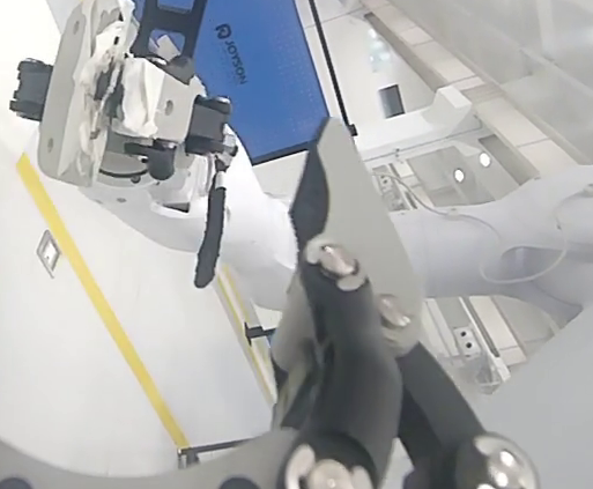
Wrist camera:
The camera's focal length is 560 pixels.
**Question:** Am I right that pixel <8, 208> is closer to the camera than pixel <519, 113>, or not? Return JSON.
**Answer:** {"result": true}

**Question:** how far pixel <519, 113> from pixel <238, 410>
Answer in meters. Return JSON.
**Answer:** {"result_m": 4.83}

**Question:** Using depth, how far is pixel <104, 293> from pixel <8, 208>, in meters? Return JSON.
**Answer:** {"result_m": 0.66}

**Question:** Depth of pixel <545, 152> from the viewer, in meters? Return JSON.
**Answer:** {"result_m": 6.54}

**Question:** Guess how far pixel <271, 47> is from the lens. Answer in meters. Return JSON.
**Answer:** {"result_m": 3.26}

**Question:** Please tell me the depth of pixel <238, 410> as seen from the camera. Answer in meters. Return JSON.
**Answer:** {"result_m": 3.77}

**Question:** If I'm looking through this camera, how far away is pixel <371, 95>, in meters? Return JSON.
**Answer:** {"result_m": 6.99}

